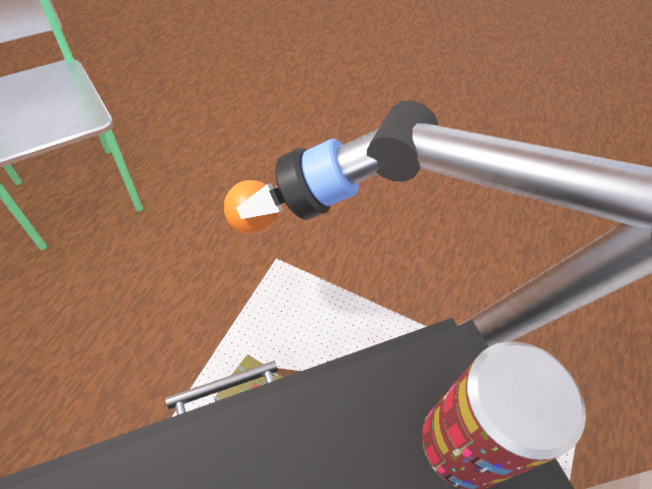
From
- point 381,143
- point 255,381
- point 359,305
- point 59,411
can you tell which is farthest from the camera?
point 59,411

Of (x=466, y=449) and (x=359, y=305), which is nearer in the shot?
(x=466, y=449)

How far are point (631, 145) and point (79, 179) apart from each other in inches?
102.57

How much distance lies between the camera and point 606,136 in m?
2.42

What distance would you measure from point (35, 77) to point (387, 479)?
1.89m

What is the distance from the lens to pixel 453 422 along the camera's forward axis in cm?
29.3

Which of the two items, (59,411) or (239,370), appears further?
(59,411)

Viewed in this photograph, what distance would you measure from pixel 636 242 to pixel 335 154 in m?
0.30

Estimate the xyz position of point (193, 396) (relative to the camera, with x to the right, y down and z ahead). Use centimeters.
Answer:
(-11.9, 13.7, 43.1)

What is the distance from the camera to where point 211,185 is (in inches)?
81.55

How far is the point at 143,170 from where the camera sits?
2.10m

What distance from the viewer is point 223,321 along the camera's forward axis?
67.63 inches

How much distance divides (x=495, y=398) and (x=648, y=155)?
8.609ft

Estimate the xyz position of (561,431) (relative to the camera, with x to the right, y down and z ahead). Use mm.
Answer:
(126, 100, 256)

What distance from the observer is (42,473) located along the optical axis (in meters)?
0.35

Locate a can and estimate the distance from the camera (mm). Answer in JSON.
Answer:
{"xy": [503, 417], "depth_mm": 259}

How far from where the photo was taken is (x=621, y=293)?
189.1 cm

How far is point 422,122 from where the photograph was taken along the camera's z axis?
1.646 feet
